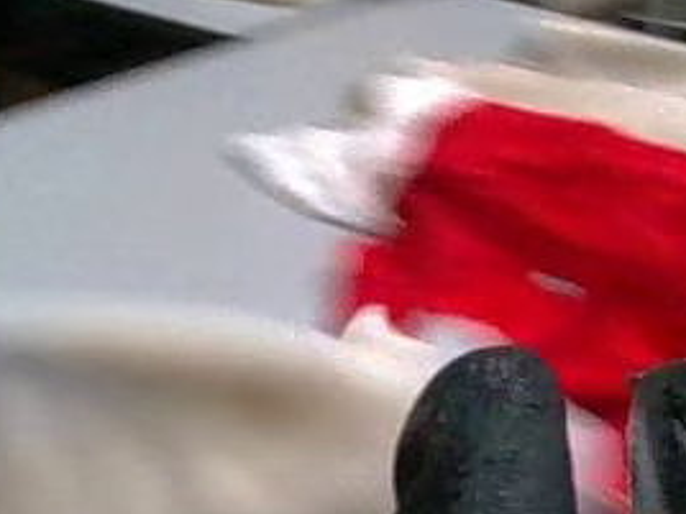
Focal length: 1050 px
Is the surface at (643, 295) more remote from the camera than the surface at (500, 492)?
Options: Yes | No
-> Yes
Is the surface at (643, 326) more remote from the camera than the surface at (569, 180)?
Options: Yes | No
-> No
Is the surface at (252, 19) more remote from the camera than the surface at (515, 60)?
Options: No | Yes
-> Yes
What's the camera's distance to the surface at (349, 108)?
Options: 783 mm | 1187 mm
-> 783 mm
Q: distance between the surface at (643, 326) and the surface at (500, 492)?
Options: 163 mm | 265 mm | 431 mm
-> 431 mm
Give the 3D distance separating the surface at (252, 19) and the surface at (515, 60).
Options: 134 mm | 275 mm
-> 275 mm
